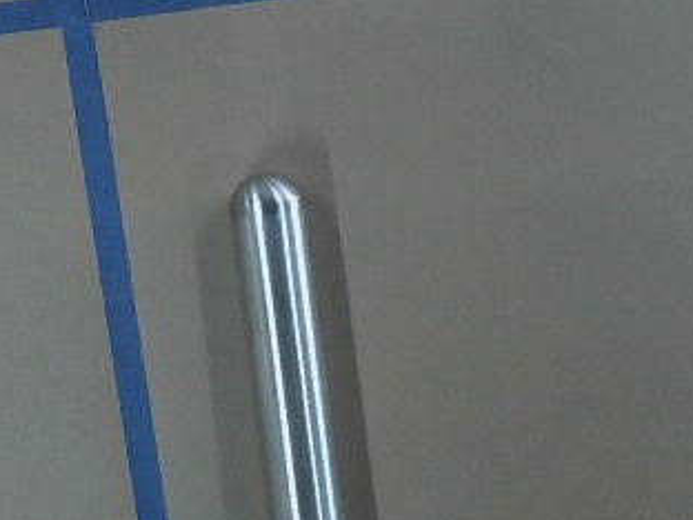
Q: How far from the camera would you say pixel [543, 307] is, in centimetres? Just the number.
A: 35.3
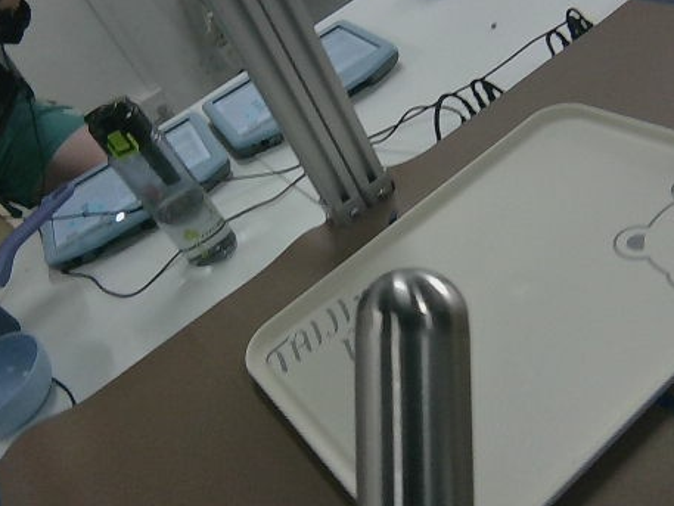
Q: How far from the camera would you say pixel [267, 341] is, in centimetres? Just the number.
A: 60.2
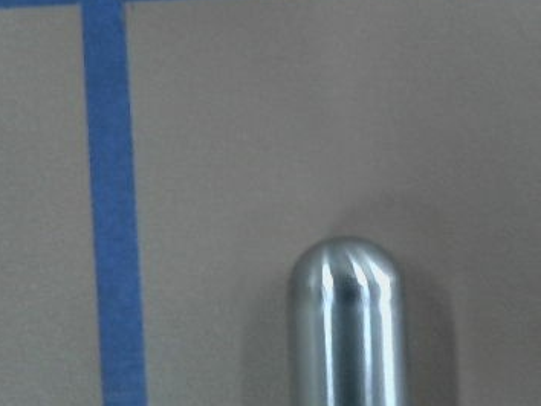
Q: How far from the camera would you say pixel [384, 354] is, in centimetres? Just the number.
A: 15.0
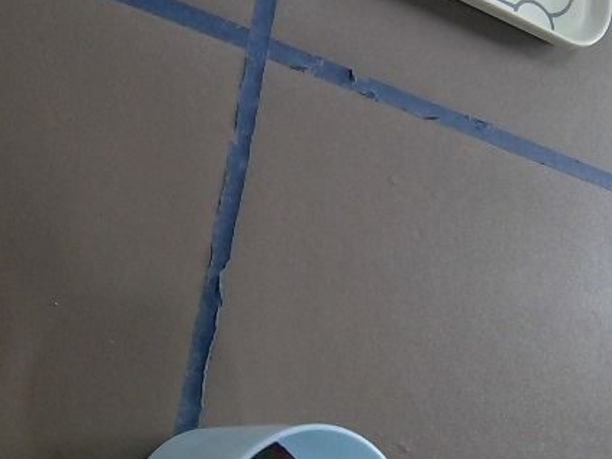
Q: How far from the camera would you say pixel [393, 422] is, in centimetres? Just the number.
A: 30.9
